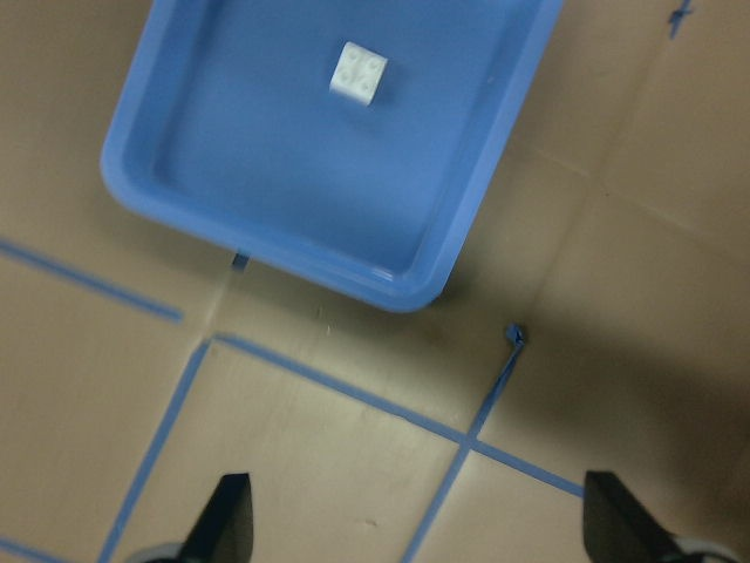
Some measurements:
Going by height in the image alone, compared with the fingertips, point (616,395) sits higher.
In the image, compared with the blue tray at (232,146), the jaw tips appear lower.
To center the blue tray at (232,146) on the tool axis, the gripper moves 5.0 inches to the left and 5.3 inches up.
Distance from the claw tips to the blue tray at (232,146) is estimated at 13.2 inches.
